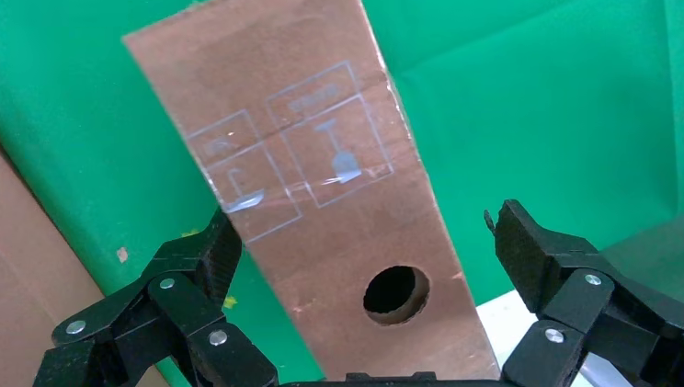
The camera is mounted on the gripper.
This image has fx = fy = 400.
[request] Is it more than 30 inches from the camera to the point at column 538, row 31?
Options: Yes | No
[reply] No
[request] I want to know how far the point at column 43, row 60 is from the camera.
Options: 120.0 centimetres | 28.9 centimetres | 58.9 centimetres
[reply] 28.9 centimetres
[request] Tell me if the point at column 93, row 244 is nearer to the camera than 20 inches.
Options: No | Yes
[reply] Yes
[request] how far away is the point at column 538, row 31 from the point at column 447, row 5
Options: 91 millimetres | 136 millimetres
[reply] 91 millimetres
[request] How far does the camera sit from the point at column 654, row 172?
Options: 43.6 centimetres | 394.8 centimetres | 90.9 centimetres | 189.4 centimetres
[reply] 43.6 centimetres
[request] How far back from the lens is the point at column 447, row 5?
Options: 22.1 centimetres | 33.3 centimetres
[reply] 33.3 centimetres
